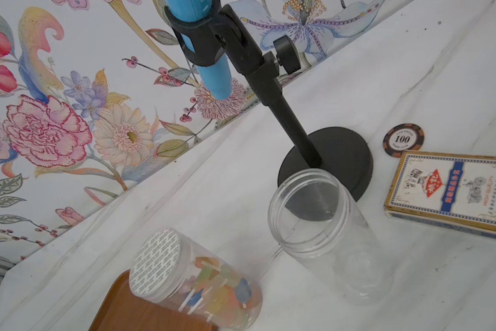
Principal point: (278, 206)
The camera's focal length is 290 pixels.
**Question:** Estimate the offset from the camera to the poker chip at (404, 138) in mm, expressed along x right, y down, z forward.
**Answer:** 135, -56, 304

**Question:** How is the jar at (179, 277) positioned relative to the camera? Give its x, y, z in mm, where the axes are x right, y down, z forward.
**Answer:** -70, 56, 220

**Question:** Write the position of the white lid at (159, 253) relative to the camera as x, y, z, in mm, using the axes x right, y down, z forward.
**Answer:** -90, 42, 231

